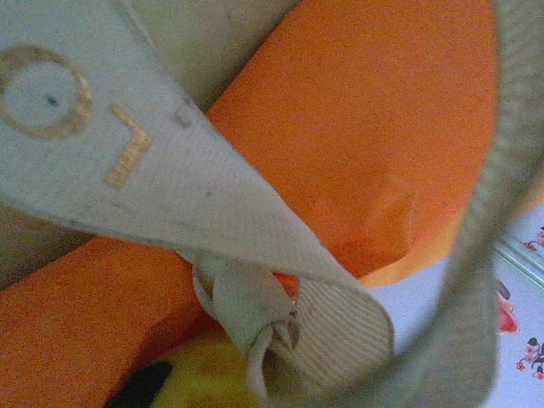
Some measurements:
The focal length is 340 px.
### If a text caption were centered exactly between the single knot seen at column 255, row 310 and the ribbon seen at column 170, row 178, on which side of the caption would the ribbon seen at column 170, row 178 be: left or right?
left

### If the single knot seen at column 255, row 310 drifted to the right in the image and the ribbon seen at column 170, row 178 didn't move, would the two get closer horizontally?
no

